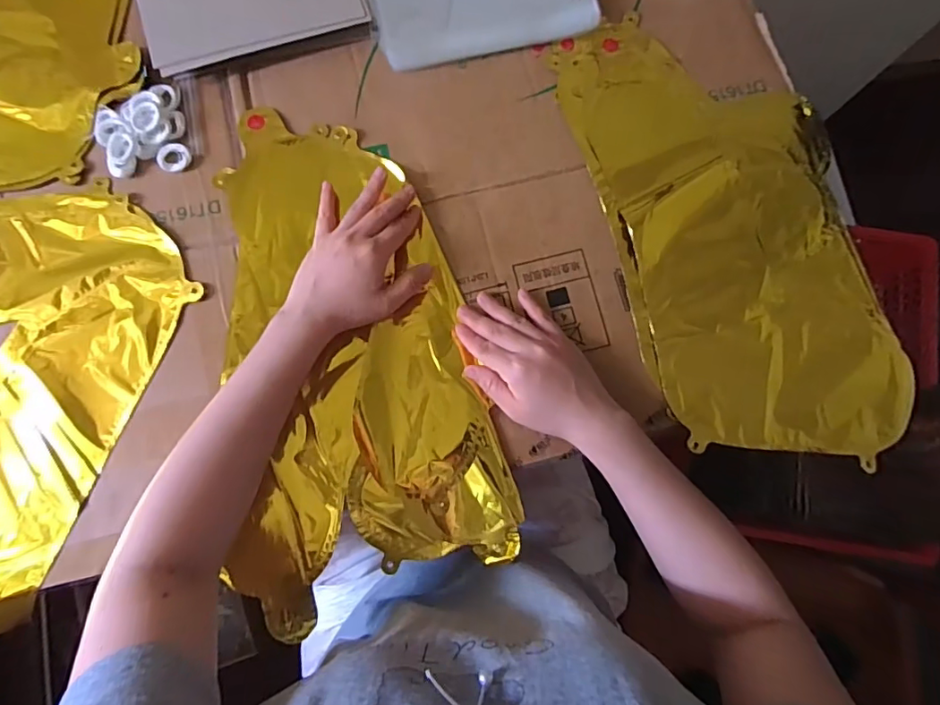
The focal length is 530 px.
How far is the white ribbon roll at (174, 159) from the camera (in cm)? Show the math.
Opposite edges: (155, 157), (192, 157)
Actual size: about 3.3 cm
Apparent size = 192 - 155 = 37 px
Distance from the camera = focal length * actual size / apparent size = 530 * 3.3 / 37 = 47.3 cm
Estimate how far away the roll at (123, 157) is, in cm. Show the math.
Opposite edges: (121, 131), (121, 178)
Actual size: about 4.1 cm
Apparent size = 178 - 131 = 47 px
Distance from the camera = focal length * actual size / apparent size = 530 * 4.1 / 47 = 46.2 cm
